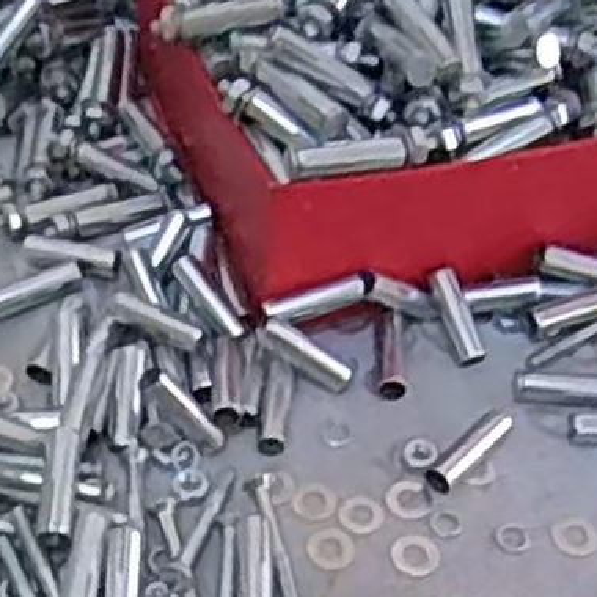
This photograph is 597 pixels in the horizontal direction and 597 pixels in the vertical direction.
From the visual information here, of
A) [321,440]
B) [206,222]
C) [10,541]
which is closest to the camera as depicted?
[10,541]

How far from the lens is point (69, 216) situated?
511 mm

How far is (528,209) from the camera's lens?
1.632ft

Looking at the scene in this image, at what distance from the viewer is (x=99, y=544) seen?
387mm

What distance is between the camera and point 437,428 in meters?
0.45

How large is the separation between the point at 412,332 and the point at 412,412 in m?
0.04

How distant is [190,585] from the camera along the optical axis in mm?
394

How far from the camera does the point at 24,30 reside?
55.5cm

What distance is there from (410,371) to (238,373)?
7.2 cm

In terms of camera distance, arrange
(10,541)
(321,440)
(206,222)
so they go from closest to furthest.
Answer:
(10,541) < (321,440) < (206,222)

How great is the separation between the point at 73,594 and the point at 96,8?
1.016 feet

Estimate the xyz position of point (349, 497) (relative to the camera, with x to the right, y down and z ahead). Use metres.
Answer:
(0.018, 0.071, 0.430)

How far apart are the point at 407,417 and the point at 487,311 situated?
0.07 meters

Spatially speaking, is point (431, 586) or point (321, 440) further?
point (321, 440)

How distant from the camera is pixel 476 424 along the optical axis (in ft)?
1.48

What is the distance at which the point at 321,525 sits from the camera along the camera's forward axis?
0.42 m

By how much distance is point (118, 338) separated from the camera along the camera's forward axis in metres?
0.47

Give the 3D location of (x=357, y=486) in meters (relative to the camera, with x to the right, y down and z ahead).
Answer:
(0.021, 0.068, 0.434)

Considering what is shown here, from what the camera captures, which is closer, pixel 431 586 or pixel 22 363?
pixel 431 586

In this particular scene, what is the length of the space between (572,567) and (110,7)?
1.112ft

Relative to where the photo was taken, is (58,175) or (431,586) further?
(58,175)

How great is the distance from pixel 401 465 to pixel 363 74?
147 mm

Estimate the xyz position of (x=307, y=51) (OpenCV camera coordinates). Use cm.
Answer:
(0.3, -9.1, 45.1)
